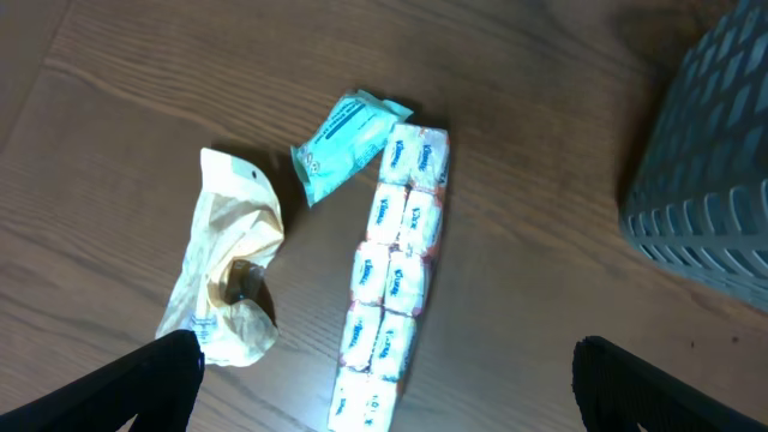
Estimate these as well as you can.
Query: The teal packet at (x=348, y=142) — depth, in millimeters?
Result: Close to 373 millimeters.
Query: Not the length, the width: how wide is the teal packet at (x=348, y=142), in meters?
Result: Close to 0.057 meters.
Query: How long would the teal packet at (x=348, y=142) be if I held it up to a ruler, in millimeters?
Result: 112 millimeters, roughly.
